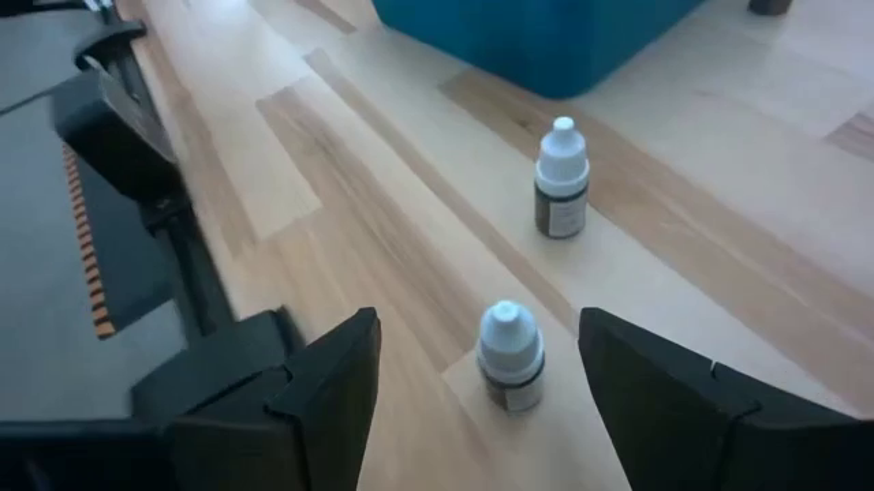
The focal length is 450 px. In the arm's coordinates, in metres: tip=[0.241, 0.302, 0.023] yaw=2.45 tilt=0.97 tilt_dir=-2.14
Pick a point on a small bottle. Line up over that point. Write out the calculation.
Small bottle: pixel (563, 162)
Going straight down, the gripper lands at: (482, 329)
Error right in the image ≈ 0.028 m
Error up in the image ≈ 0.058 m
Image right, in the arm's axes = (cos(yaw), sin(yaw)) = (cos(2.45), sin(2.45)) = (-0.770, 0.638)
Image up, in the arm's axes = (-sin(yaw), cos(yaw)) = (-0.638, -0.770)
Move = error right * image right + error up * image up = 0.028 * (-0.770, 0.638) + 0.058 * (-0.638, -0.770) = (-0.059, -0.027) m
Goal = tip + move = (0.241, 0.302) + (-0.059, -0.027) = (0.182, 0.275) m
Length of the move = sqrt((-0.059)^2 + (-0.027)^2) = 0.065 m
Lined up before moving (within 0.02 m)? 0.065 >= 0.02, so no
